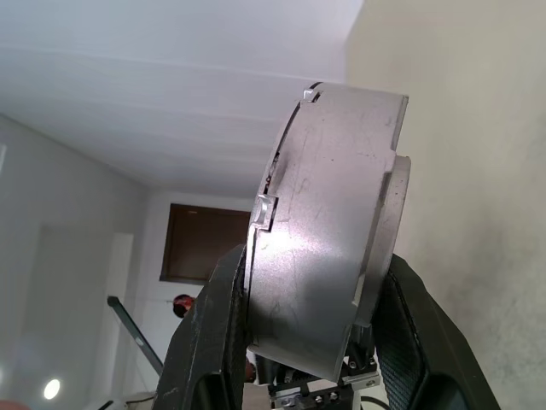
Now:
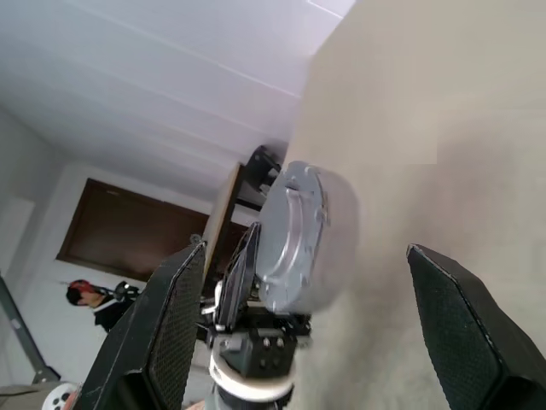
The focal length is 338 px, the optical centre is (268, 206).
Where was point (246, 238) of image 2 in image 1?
moved
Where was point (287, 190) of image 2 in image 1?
moved
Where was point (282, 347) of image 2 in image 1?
moved
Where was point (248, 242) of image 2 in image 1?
moved
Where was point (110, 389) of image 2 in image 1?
on the gripper
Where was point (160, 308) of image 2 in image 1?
on the gripper
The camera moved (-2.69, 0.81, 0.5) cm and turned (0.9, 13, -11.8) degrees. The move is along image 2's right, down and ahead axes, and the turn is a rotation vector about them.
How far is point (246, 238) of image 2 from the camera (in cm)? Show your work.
Same point in image 1: it moved, so can't triangulate
Estimated depth ≈ 20.8 cm
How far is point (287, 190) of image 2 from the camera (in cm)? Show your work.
Same point in image 1: it moved, so can't triangulate
Estimated depth ≈ 16.2 cm
